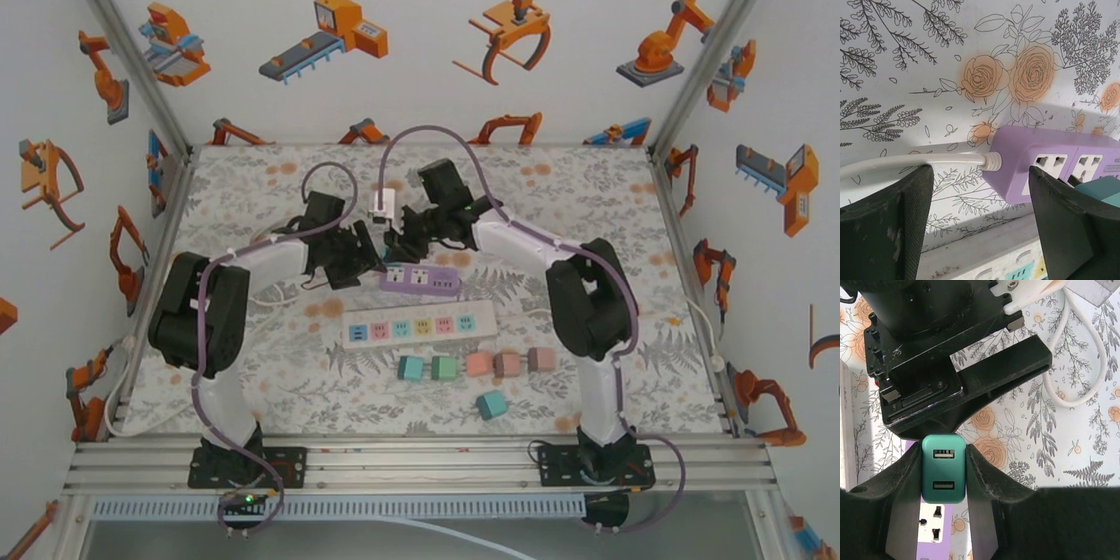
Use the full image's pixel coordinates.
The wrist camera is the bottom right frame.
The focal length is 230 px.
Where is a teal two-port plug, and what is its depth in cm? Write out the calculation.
Location: (943, 468)
Opposite edges: (943, 434), (943, 503)
Span in the image = 503 - 434 = 69 px
Physical span ≈ 4.0 cm
Distance from the camera = focal length · physical span / span in the image = 230 · 4.0 / 69 = 13.3 cm
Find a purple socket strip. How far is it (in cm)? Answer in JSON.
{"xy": [934, 536], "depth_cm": 20.4}
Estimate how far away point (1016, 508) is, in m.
0.045
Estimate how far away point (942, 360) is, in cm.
13.5
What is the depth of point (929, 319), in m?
0.115
